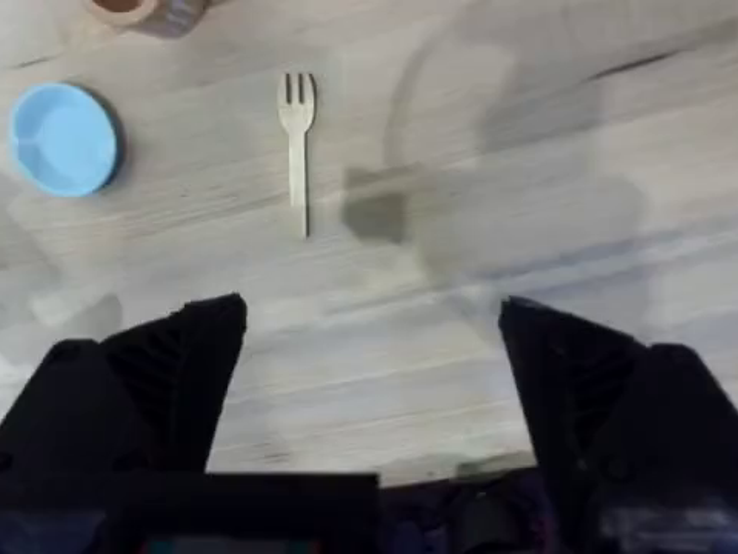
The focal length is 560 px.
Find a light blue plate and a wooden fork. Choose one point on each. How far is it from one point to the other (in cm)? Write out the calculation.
Light blue plate: at (63, 140), depth ≈ 40.5 cm
Wooden fork: at (297, 146), depth ≈ 38.8 cm
Difference across the image ≈ 17.1 cm
Depth difference = 40.5 - 38.8 = 1.7 cm
Distance = √(difference across the image² + depth difference²) = √(17.1² + 1.7²) = 17.2 cm
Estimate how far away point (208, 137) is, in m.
0.397
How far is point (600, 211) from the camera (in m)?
0.380
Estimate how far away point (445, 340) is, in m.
0.418
